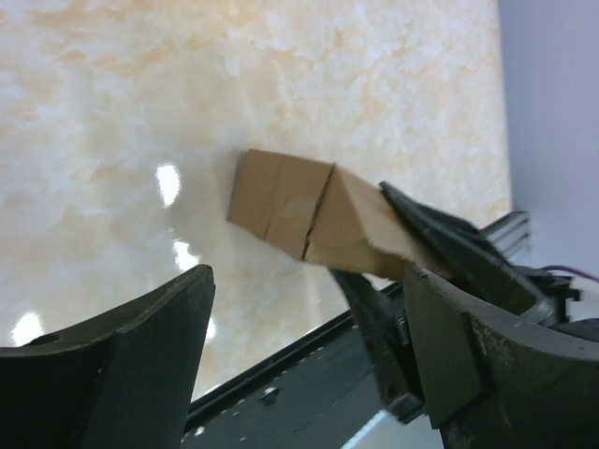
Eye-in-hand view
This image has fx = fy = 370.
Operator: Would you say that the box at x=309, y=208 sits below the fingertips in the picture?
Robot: no
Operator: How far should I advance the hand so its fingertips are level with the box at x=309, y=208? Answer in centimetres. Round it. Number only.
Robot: 7
